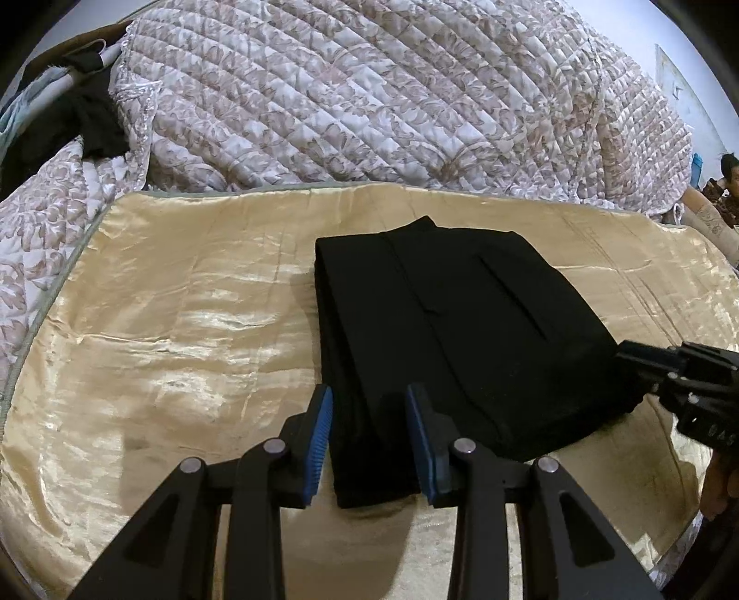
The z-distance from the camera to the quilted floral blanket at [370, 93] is 31 centimetres.
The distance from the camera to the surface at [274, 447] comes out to 7 centimetres.
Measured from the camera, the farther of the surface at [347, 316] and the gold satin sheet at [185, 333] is the gold satin sheet at [185, 333].
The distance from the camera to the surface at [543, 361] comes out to 13 centimetres.
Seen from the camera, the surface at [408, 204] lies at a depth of 32 centimetres.
